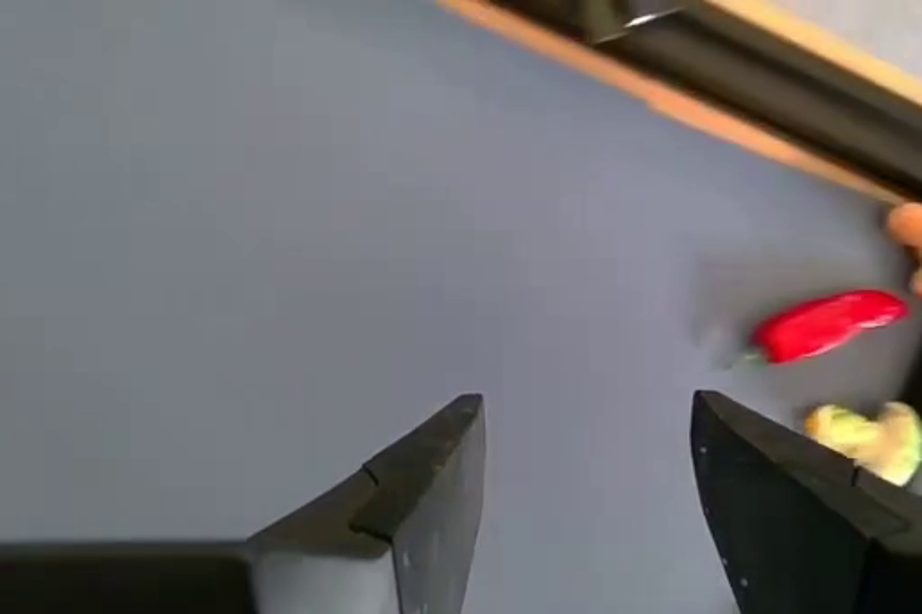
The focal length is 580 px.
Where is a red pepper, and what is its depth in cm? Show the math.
Position in the image: (826, 323)
Edges: (748, 349), (901, 298)
Size in the image = sqrt((901 - 748)^2 + (349 - 298)^2) = 161 px
Physical size: about 5.2 cm
Depth = focal length * physical size / size in the image = 580 * 5.2 / 161 = 18.7 cm
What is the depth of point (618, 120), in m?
0.180
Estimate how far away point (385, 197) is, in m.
0.177
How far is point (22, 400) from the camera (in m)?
0.175
